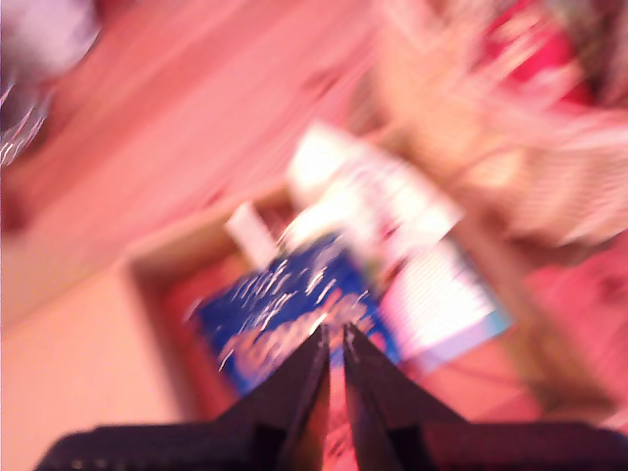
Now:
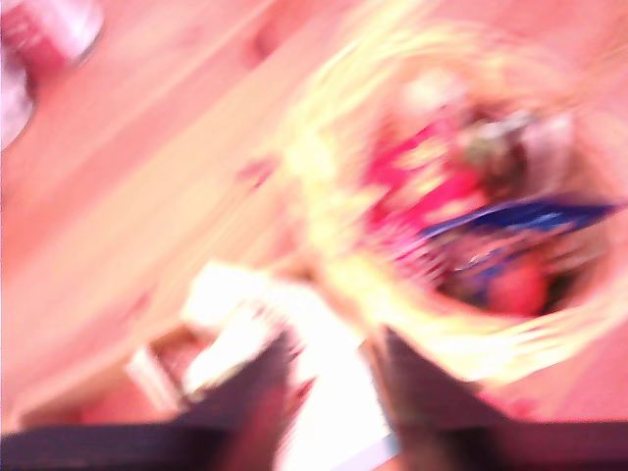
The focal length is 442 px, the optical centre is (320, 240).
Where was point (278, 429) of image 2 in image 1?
on the gripper
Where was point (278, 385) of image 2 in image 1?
on the gripper
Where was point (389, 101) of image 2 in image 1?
out of view
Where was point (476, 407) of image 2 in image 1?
on the gripper
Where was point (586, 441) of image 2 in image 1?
on the gripper
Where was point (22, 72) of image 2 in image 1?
out of view
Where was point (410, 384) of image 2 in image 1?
on the gripper
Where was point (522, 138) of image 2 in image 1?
out of view
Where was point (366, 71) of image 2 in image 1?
out of view
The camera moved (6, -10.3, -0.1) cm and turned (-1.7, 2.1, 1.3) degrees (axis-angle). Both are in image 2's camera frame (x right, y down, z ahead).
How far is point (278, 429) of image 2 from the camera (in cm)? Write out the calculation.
Same point in image 1: it moves with the camera, so can't triangulate
Estimated depth ≈ 10.2 cm
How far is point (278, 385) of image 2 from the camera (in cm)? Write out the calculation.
Same point in image 1: it moves with the camera, so can't triangulate
Estimated depth ≈ 10.0 cm
